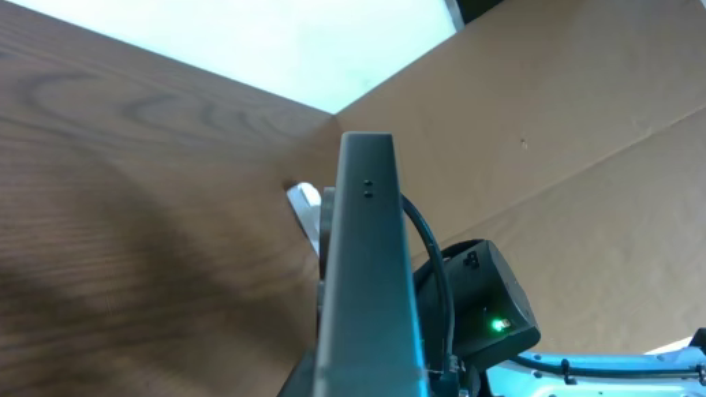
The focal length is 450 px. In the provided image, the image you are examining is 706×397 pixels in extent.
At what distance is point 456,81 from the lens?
3.359 ft

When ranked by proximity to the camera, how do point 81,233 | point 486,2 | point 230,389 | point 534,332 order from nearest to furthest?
1. point 534,332
2. point 81,233
3. point 230,389
4. point 486,2

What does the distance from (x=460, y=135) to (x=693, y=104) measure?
45.2cm

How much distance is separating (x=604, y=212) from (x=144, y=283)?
868 millimetres

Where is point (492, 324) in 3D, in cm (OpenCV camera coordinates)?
(7.9, 7.1, 24.6)

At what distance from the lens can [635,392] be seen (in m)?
0.287

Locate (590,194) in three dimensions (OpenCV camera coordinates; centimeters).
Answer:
(49.9, -0.9, 90.8)

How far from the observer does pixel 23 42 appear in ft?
1.393

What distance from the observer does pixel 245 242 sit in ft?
1.849

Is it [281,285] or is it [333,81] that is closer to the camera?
[281,285]

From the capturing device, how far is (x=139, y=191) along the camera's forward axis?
453 mm

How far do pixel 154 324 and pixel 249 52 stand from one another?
475mm

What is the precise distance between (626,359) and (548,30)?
819mm

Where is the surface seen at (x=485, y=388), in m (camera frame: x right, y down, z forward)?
(0.090, 0.129, 0.294)

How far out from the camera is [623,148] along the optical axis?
882mm

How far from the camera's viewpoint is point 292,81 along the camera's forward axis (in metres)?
0.877

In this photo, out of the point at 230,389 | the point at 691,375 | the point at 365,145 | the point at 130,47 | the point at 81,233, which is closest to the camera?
the point at 365,145

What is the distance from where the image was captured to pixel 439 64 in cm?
104.2

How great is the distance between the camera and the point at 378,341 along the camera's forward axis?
70 mm

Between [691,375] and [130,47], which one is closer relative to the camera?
[691,375]

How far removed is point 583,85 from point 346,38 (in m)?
0.505

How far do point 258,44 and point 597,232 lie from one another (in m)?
0.755
